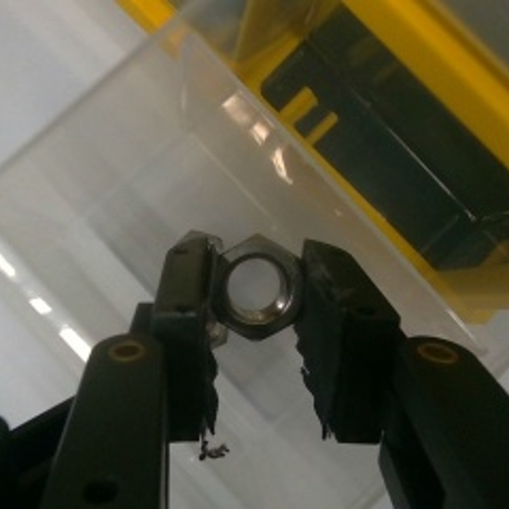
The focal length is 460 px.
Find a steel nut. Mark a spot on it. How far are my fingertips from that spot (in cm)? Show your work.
Where the fingertips would meet: pixel (245, 289), depth ≈ 11.2 cm
Steel nut: pixel (261, 323), depth ≈ 8.8 cm
Ahead = object depth - fingertip depth = 8.8 - 11.2 = -2.4 cm
Right of the fingertips ≈ 0.1 cm
Down from the fingertips ≈ 0.5 cm
Distance = √(ahead² + right² + down²) = √((-2.4)² + 0.1² + 0.5²) = 2.5 cm
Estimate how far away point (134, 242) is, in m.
0.210
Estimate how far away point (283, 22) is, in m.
0.179
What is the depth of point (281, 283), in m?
0.091
